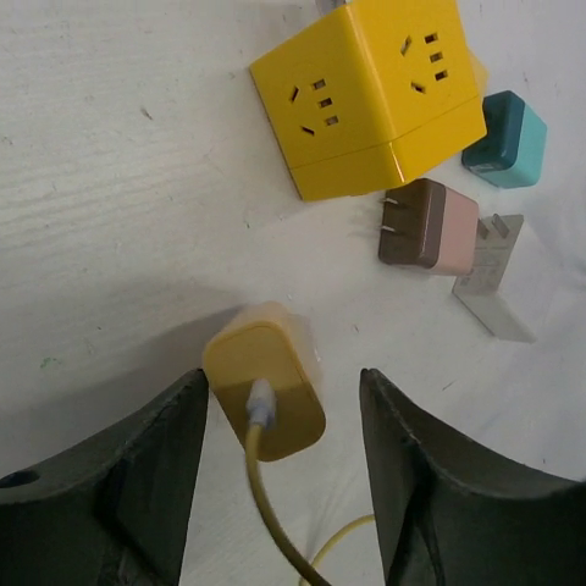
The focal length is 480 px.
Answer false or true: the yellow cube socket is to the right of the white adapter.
false
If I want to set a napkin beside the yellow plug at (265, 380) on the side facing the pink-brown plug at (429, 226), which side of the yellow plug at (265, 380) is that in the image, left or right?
right
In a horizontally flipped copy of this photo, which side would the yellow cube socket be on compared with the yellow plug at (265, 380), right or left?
left
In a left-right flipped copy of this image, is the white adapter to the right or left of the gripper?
left
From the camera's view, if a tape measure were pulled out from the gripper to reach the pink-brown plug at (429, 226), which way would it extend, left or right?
right
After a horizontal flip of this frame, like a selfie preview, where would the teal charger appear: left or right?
left
